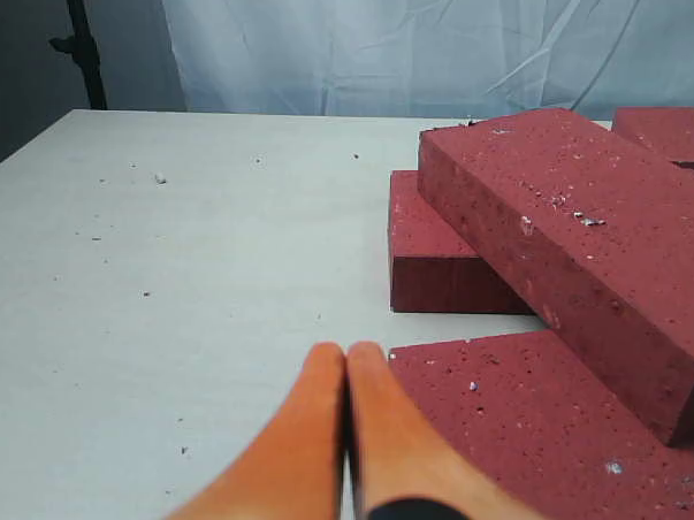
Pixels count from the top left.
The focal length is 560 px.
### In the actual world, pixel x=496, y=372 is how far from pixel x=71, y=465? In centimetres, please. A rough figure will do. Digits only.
23

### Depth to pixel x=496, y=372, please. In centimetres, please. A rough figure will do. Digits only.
28

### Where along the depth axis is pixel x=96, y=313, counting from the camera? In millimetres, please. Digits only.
399

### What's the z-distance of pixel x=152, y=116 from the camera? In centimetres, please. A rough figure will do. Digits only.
69

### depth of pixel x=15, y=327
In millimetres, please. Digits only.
388

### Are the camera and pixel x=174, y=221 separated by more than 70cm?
no

